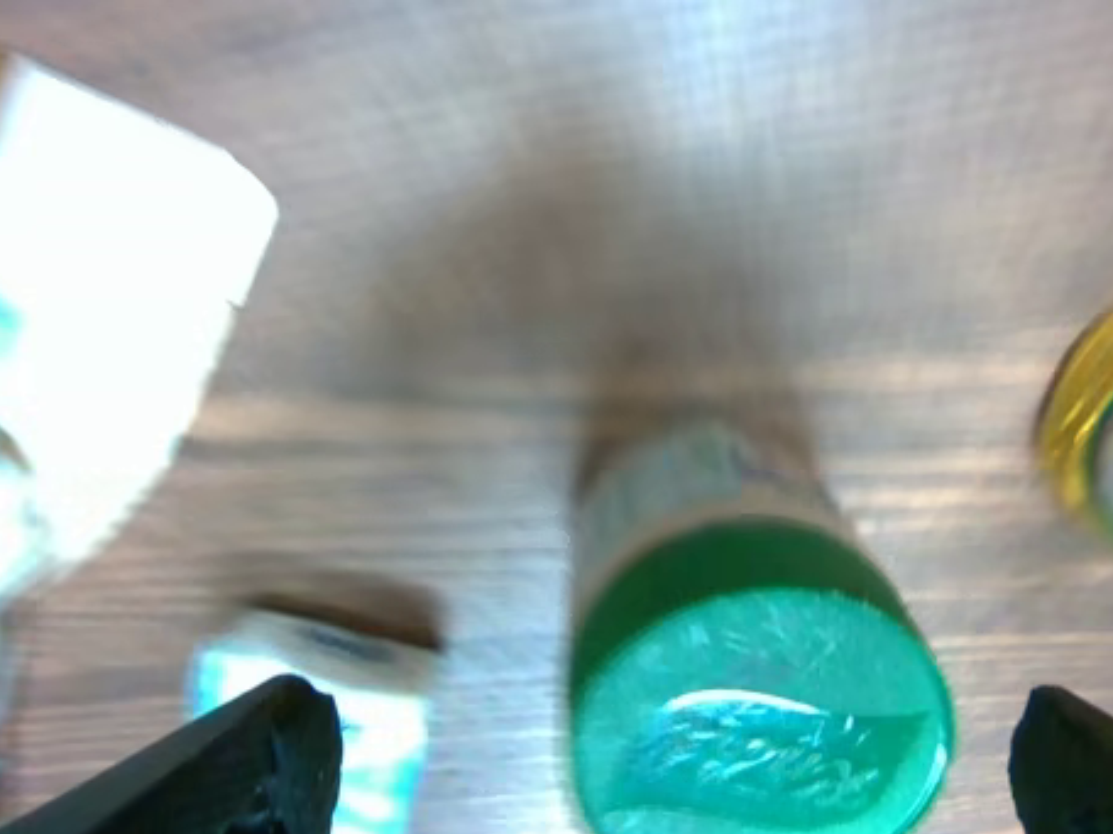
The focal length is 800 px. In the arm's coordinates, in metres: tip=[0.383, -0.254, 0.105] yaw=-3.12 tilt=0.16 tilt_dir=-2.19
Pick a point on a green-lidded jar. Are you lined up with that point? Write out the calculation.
Green-lidded jar: pixel (764, 700)
Spot straight below the gripper: (636, 568)
Offset right in the image ≈ 0.020 m
Offset up in the image ≈ -0.017 m
Image right, in the arm's axes = (cos(yaw), sin(yaw)) = (cos(-3.12), sin(-3.12)) = (-1.000, -0.022)
Image up, in the arm's axes = (-sin(yaw), cos(yaw)) = (0.022, -1.000)
Move = offset right × image right + offset up × image up = 0.020 × (-1.000, -0.022) + (-0.017) × (0.022, -1.000) = (-0.020, 0.017) m
New position = tip + move = (0.383, -0.254) + (-0.020, 0.017) = (0.363, -0.237) m
Length of the move = √((-0.020)² + 0.017²) = 0.026 m
Lined up (within 0.02 m)? 0.026 ≥ 0.02, so no
